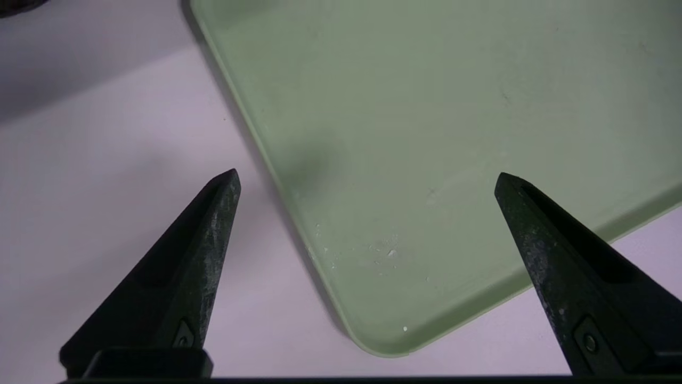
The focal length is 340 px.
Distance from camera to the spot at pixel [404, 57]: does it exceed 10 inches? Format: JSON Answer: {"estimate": false}
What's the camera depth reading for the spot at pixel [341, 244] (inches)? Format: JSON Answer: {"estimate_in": 8.6}
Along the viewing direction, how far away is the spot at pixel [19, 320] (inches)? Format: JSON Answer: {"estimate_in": 7.6}
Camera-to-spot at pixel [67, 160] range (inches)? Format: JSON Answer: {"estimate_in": 7.5}
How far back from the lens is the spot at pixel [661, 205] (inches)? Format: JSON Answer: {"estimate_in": 9.9}
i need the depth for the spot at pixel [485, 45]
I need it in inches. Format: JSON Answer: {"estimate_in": 8.7}
